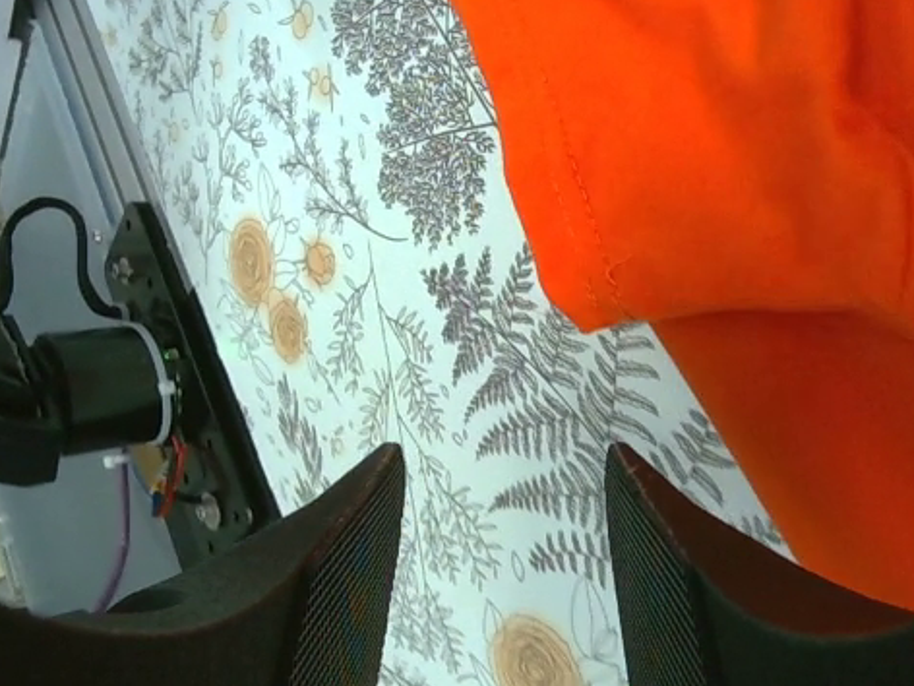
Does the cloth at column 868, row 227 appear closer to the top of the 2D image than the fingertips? yes
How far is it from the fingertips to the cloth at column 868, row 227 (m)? 0.081
